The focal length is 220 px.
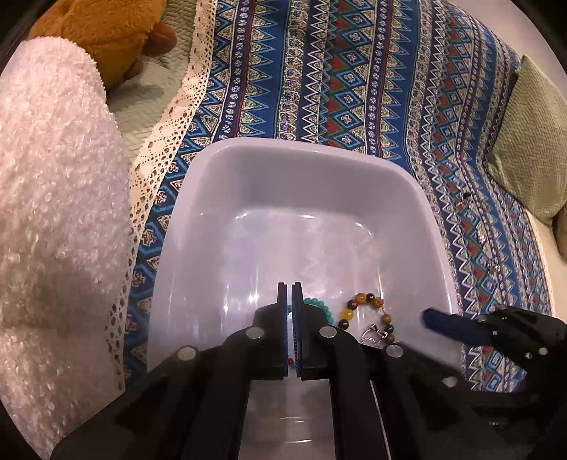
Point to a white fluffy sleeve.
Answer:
[53, 212]

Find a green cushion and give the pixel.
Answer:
(532,141)

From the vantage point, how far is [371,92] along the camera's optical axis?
0.863ft

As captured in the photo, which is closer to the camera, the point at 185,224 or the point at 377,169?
the point at 185,224

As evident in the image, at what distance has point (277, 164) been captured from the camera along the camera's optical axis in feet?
0.597

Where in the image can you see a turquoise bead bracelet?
(319,305)

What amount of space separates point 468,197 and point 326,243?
27.6 cm

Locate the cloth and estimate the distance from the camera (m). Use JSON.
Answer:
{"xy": [354, 88], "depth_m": 0.261}

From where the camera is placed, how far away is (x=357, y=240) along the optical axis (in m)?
0.218

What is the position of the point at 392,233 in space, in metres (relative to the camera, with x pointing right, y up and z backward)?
(0.110, 0.001, -0.198)

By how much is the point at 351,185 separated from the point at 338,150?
3.8 cm

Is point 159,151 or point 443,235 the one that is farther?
point 443,235

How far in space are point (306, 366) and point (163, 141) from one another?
0.744 ft

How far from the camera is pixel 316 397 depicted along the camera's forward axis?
14.2 cm

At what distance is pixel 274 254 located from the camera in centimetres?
20.0

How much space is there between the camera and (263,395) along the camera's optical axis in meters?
0.139

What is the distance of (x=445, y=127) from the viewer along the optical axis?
27.9cm

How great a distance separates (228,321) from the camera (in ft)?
0.540

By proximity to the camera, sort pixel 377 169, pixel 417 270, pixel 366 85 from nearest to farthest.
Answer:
pixel 417 270 → pixel 377 169 → pixel 366 85

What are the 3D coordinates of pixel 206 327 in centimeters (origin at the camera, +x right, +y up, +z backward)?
(-5.5, -6.6, -14.0)

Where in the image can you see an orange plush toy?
[106,32]

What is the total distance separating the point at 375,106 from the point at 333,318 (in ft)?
1.002

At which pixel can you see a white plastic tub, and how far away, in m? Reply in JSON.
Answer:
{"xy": [293, 149], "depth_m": 0.174}
